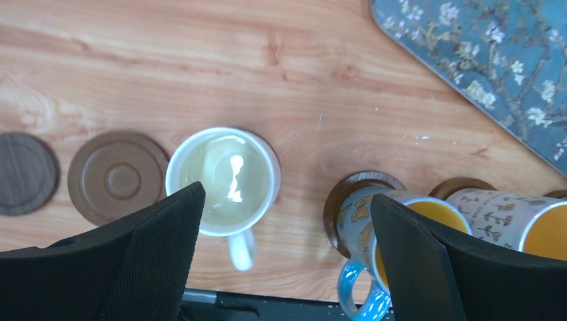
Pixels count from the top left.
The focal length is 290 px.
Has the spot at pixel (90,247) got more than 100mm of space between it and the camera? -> No.
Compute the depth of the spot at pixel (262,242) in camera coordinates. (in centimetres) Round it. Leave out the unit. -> 33
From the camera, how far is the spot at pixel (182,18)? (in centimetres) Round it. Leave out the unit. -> 32
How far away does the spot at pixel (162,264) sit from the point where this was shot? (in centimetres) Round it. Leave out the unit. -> 10
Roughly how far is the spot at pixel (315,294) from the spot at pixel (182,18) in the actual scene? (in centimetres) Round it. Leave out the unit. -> 35
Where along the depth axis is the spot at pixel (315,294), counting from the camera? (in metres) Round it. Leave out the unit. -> 0.34
